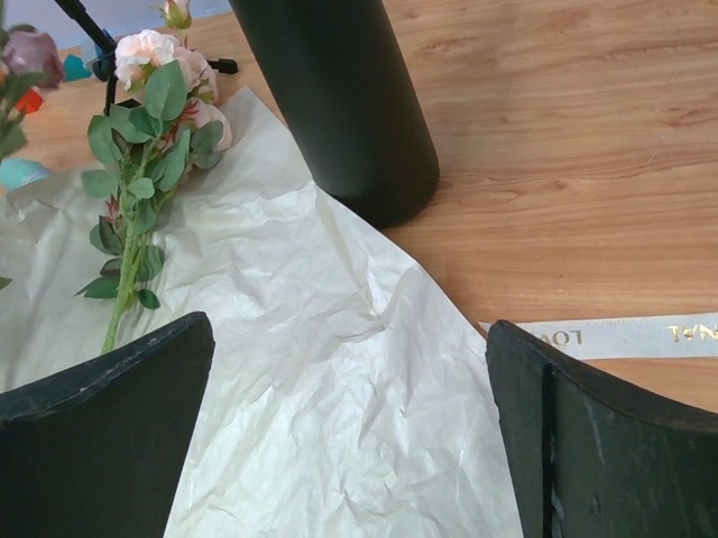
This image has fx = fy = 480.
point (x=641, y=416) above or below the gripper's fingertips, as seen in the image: below
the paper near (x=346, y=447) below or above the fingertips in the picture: below
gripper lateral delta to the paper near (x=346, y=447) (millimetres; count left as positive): 6
